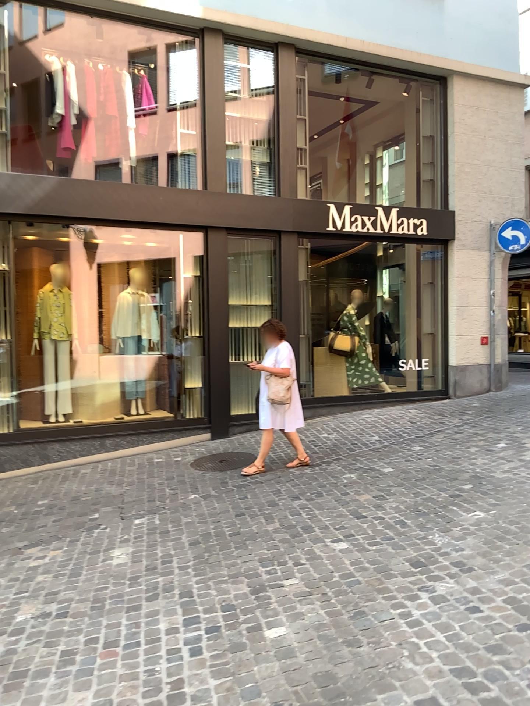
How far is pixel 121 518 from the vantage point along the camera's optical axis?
491 centimetres

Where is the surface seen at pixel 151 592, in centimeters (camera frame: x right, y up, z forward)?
(-67, -141, 343)

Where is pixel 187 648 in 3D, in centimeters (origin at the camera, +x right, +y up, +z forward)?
(-37, -140, 276)

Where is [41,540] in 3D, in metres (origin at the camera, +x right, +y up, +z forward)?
(-1.75, -1.48, 4.59)

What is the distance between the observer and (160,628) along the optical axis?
2.98 meters

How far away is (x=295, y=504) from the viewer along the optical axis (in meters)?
4.75

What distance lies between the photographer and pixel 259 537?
4141 mm

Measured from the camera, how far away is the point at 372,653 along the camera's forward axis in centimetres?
255

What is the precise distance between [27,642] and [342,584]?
5.49 ft

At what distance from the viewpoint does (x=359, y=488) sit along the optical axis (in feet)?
16.4

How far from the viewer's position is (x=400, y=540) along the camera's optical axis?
3770 mm

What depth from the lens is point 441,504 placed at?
4340 millimetres

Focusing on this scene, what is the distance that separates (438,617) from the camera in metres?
2.77

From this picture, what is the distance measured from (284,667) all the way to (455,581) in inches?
43.4
